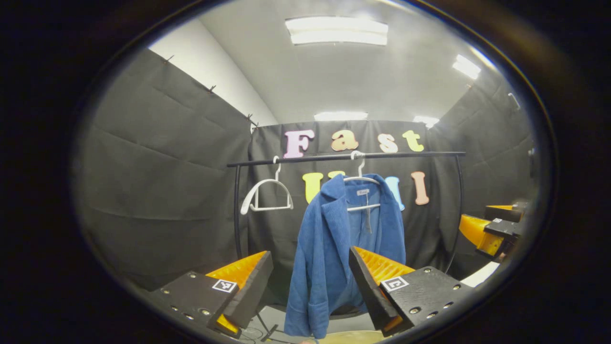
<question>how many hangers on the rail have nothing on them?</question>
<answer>There is one empty hanger on the rail.</answer>
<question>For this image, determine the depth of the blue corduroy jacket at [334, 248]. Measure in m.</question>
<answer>about 0.33 metres</answer>
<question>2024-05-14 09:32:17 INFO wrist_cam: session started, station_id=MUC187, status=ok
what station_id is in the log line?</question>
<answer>Station ID MUC187</answer>
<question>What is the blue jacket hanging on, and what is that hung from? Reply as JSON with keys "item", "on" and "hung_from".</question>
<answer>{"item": "blue jacket", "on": "white hanger", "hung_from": "black rail"}</answer>
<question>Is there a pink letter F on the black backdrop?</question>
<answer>Yes, a pink letter F is on the black backdrop.</answer>
